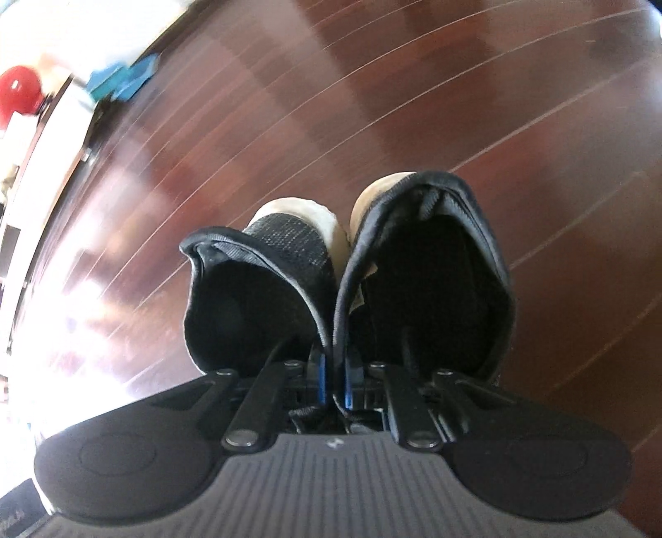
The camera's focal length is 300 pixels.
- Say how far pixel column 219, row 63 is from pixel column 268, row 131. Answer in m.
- 0.320 m.
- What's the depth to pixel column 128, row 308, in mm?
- 422 mm.
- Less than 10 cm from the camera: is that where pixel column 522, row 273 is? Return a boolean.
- False
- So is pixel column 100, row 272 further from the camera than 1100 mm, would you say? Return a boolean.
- False
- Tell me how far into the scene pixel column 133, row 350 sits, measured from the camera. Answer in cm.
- 39.6 cm.
